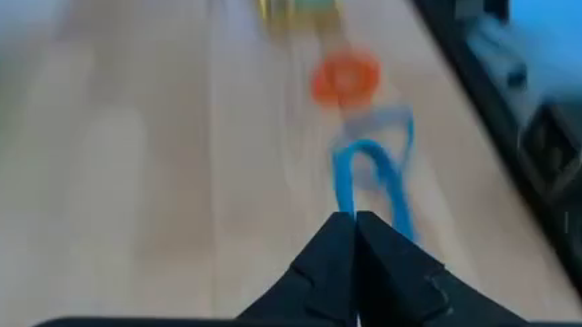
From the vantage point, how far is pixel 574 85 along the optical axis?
143.7cm

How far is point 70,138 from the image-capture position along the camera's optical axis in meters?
0.32

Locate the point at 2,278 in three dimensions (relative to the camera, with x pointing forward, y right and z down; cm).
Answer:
(25.2, -16.4, 6.5)

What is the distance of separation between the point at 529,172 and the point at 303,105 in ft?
0.52

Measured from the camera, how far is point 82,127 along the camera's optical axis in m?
0.32

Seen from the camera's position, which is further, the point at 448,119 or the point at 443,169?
the point at 448,119

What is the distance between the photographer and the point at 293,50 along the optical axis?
1.204 ft

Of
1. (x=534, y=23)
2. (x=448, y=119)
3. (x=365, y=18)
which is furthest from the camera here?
(x=534, y=23)

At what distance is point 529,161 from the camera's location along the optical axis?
0.842ft

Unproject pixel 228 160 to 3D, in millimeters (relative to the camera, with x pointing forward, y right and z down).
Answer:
(296, -42, -2)

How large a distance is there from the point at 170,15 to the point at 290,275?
0.39 m

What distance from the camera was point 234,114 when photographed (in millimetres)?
323

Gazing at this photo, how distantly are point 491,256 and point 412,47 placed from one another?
194 mm

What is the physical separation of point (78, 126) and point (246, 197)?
146mm

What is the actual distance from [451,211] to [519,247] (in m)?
0.04

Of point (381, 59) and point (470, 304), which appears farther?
point (381, 59)

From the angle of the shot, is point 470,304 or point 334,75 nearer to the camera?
point 470,304

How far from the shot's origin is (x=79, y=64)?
1.221 feet

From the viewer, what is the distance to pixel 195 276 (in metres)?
0.24

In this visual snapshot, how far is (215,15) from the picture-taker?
0.41 metres

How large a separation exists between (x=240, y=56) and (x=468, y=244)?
232 millimetres

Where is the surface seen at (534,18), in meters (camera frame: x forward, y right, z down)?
(1.686, 0.981, -0.586)

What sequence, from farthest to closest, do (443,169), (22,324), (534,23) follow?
(534,23)
(443,169)
(22,324)
